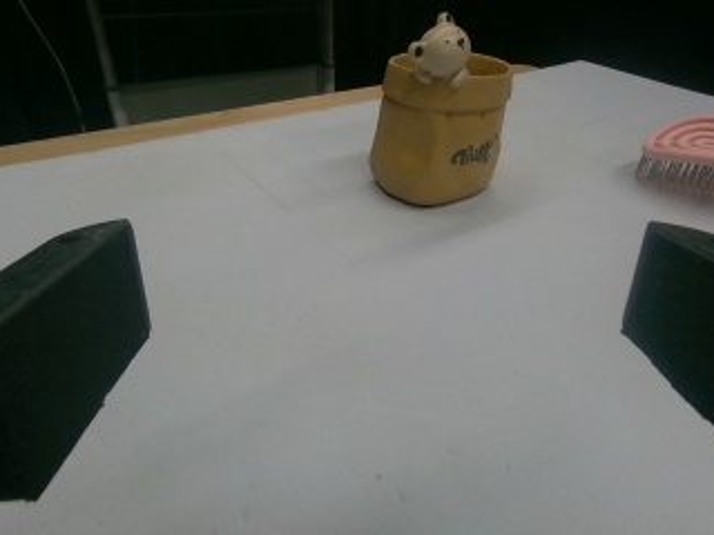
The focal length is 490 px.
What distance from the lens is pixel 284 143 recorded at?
15.07 inches

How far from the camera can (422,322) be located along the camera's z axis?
0.711 feet

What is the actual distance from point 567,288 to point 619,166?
0.599 ft

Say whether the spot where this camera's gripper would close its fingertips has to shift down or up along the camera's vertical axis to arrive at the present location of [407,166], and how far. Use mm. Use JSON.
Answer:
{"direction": "up", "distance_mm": 57}

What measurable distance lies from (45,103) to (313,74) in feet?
2.907

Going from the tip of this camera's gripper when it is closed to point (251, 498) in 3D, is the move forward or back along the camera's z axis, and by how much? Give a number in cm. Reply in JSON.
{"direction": "forward", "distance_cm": 4.1}

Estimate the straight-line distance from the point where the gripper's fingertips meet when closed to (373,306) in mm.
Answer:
119

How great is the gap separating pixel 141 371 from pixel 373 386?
90 millimetres

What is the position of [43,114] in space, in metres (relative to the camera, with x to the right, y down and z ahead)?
(-0.929, -0.453, 1.436)

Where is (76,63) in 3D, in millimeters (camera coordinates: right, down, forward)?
(-817, -596, 1412)

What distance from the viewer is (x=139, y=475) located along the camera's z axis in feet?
0.504

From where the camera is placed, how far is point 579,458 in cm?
16.3

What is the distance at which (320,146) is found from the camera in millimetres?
379

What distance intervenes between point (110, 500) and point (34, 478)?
0.103 m

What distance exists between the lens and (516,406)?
0.180 metres

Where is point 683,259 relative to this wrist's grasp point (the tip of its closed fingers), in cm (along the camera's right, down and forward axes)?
(4.9, 0.3, -2.7)

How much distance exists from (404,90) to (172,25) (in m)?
1.514

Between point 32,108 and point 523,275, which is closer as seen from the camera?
point 523,275

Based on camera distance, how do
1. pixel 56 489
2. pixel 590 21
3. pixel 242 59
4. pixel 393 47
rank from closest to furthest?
pixel 56 489 < pixel 590 21 < pixel 242 59 < pixel 393 47

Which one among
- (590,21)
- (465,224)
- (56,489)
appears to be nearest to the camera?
(56,489)

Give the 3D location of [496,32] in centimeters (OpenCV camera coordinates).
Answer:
(43.3, -73.2, 149.4)

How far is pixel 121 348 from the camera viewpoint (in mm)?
81

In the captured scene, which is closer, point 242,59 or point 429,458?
point 429,458

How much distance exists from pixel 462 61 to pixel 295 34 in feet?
5.414

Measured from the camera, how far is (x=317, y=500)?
149 mm

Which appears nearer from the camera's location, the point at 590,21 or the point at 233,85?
the point at 590,21

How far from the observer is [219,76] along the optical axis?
65.10 inches
